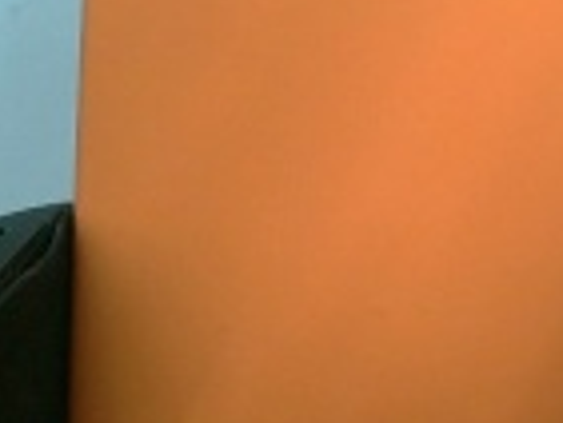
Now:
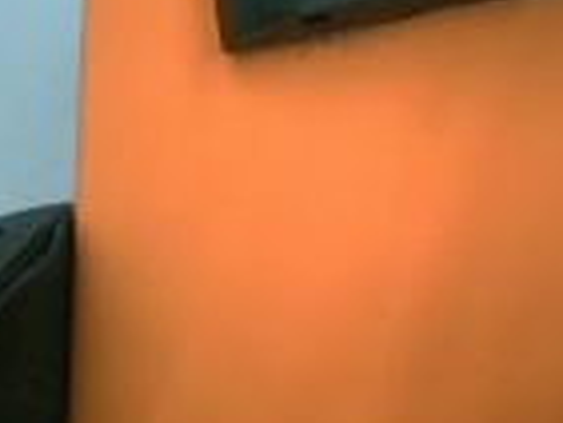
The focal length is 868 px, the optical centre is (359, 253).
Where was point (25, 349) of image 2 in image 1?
on the gripper
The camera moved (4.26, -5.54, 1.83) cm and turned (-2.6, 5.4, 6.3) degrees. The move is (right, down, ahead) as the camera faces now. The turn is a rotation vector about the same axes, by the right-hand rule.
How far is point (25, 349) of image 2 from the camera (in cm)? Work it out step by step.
Same point in image 1: it moves with the camera, so can't triangulate
Estimated depth ≈ 8.2 cm
